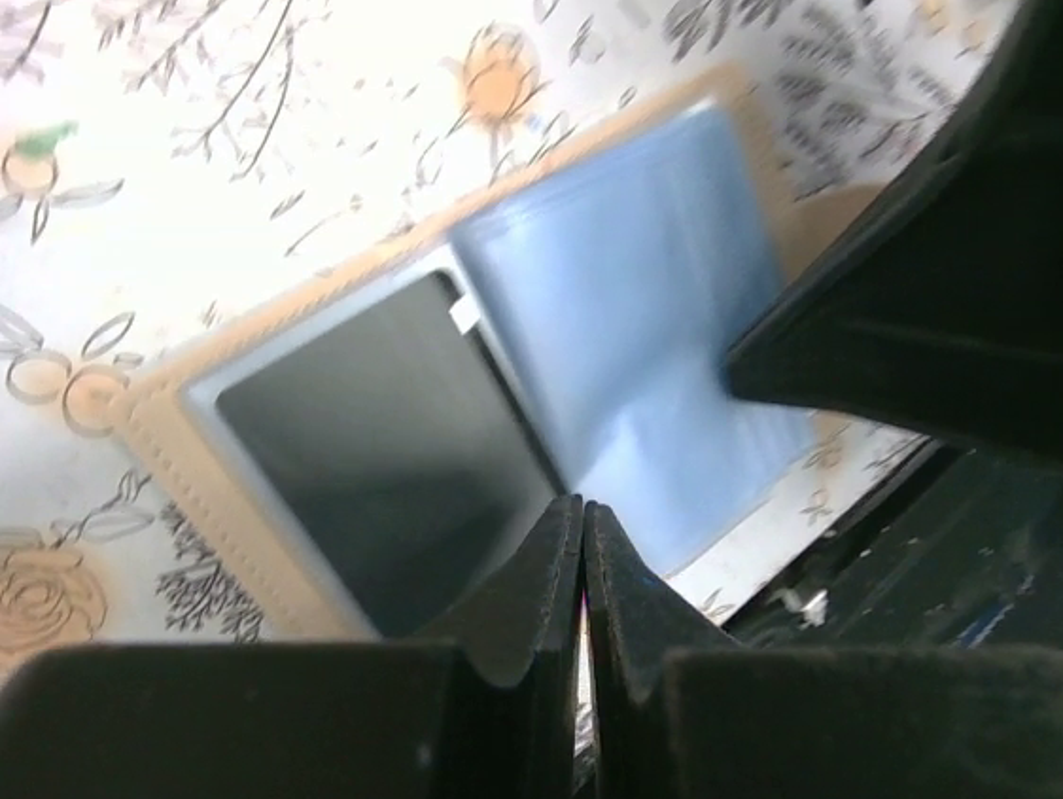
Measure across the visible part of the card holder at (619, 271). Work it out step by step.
Real size ≈ 9.9 cm
Opposite edges: (582, 162), (742, 515)
Size in the image = √((742 - 582)² + (515 - 162)²) = 388 px
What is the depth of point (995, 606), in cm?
26.6
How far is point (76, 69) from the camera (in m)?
0.130
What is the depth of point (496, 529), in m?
0.169
